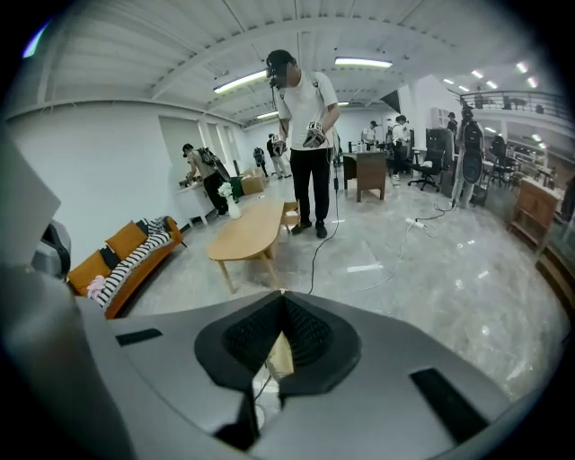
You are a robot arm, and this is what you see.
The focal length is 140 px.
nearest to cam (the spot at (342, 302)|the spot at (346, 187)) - The spot at (342, 302).
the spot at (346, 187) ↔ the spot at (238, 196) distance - 9.3 feet.
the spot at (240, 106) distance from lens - 11.3 feet.
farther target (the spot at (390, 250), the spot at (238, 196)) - The spot at (238, 196).
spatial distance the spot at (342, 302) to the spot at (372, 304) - 0.6 feet.
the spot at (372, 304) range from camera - 2.3 feet.
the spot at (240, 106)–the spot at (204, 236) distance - 14.1 feet.
